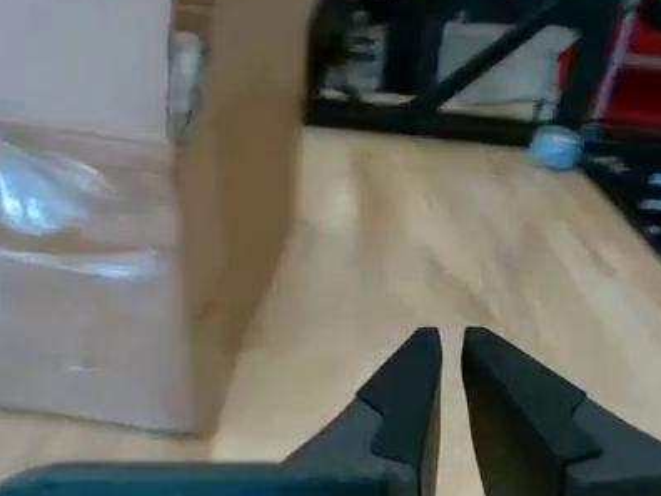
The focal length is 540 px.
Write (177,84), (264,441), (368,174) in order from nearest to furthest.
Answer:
(177,84)
(264,441)
(368,174)

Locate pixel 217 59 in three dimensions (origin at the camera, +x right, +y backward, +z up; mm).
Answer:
(-47, -240, 81)

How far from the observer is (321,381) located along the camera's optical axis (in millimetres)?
352

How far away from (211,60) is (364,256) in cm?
28.2

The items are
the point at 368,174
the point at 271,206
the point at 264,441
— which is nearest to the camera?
the point at 264,441

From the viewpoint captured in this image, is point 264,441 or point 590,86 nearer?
point 264,441

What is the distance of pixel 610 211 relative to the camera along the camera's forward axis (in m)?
0.631

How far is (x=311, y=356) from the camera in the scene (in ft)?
1.227

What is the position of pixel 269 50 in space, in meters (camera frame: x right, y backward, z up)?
(-0.034, -0.324, 0.115)

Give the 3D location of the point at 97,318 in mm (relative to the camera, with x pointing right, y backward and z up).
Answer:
(-113, -283, -35)

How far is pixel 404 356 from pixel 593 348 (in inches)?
14.70

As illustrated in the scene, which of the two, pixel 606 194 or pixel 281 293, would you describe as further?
pixel 606 194

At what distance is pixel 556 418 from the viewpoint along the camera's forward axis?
0.210 ft

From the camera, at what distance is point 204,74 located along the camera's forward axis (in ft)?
0.755

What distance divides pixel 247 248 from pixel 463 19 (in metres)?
0.911

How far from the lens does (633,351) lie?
39.9cm

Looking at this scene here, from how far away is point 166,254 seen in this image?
25.7 centimetres

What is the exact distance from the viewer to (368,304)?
42.9 centimetres

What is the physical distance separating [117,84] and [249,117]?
0.097 m

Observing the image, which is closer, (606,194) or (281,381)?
(281,381)

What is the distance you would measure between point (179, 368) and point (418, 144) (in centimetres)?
55.2

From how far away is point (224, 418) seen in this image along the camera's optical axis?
1.055ft

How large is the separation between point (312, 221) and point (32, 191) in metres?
0.307
